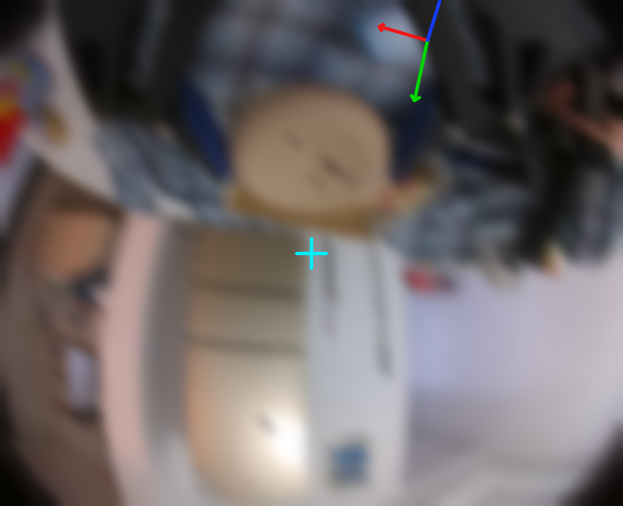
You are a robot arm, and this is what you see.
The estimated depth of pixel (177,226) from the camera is 53.3 inches.
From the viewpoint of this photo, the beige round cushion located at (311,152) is 3.8 inches away.
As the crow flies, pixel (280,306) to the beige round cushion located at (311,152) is 39.2 inches.
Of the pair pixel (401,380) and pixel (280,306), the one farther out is pixel (401,380).
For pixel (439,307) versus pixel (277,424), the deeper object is pixel (439,307).
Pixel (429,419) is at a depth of 96.4 inches.
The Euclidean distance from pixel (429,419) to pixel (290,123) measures 151.3 inches.
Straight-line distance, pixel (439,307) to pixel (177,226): 126.1 inches.
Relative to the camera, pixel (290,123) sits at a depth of 3.3 inches.
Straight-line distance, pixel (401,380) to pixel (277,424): 44.6 inches.
